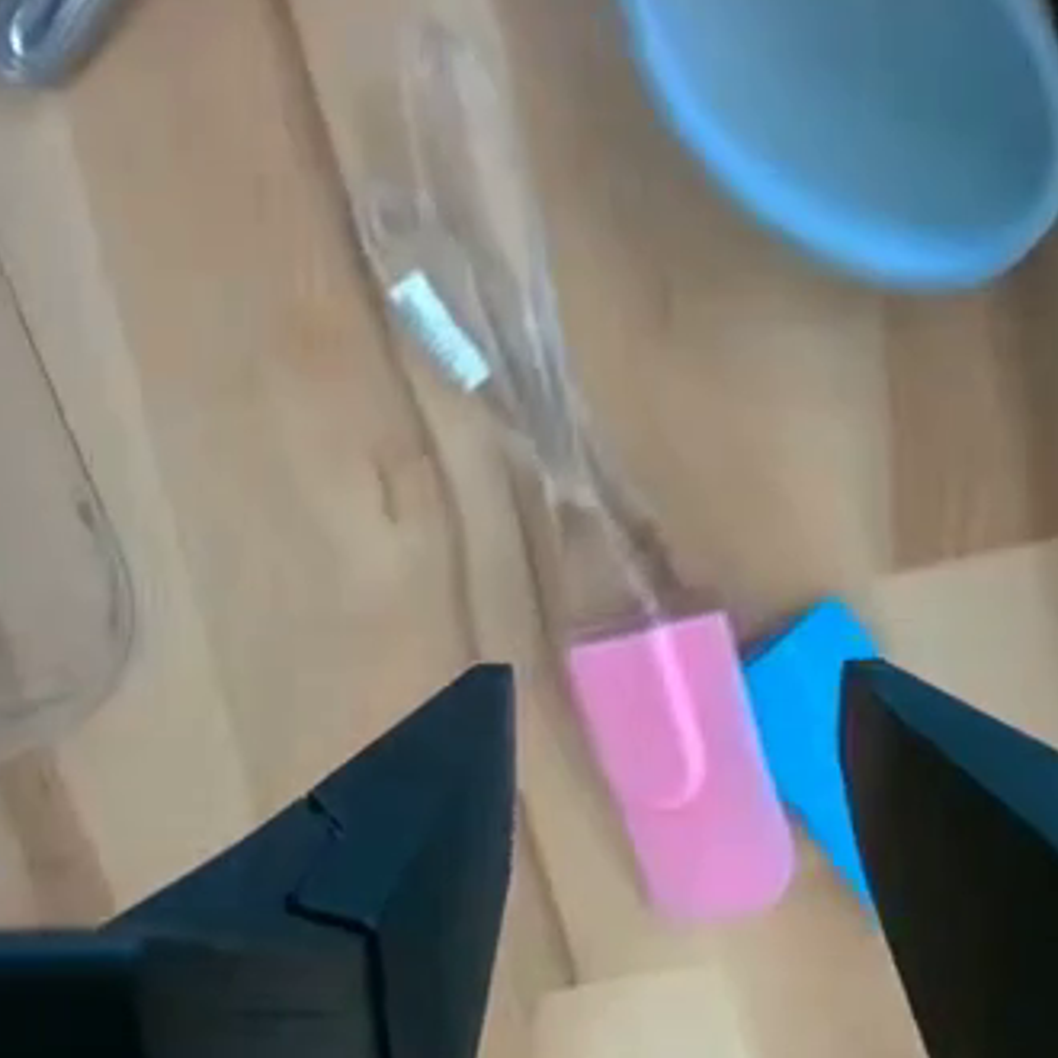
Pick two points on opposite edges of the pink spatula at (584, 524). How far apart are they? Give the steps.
True size ≈ 16.9 cm
Edge pixels: (401, 97), (752, 913)
Size in pixels = sqrt((752 - 401)^2 + (913 - 97)^2) = 888 px
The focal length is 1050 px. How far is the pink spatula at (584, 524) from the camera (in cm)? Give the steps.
Depth = focal length * true size / size in pixels = 1050 * 16.9 / 888 = 20.0 cm
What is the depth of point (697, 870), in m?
0.20
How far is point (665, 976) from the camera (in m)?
0.21
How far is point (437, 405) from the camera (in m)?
0.20
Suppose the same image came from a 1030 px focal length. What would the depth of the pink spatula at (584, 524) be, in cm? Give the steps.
Depth = focal length * true size / size in pixels = 1030 * 16.9 / 888 = 19.6 cm
